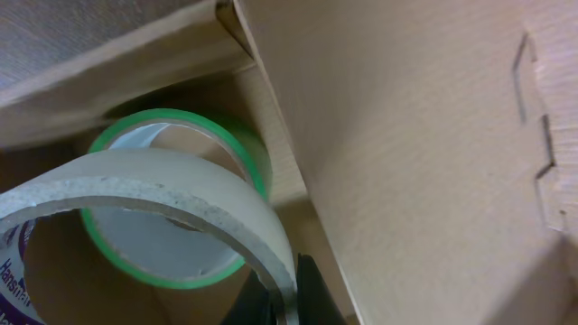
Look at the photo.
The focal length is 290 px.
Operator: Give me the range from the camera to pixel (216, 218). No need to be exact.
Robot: 68 mm.
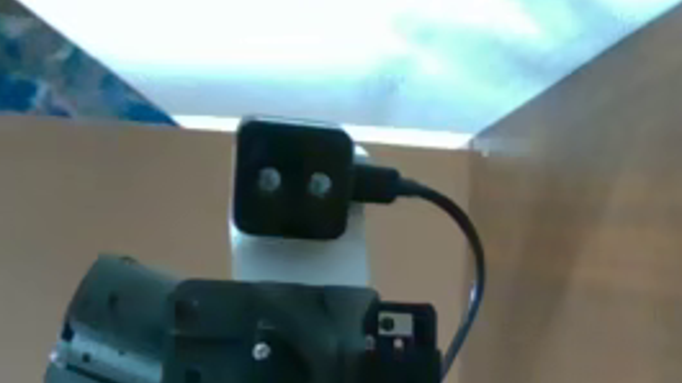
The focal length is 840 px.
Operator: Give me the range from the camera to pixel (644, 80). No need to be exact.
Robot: 456 mm.
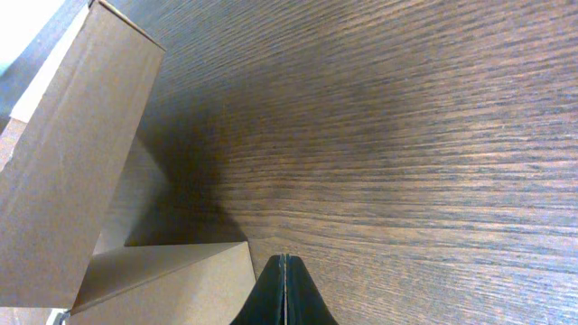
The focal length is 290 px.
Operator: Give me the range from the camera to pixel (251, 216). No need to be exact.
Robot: 186 mm.
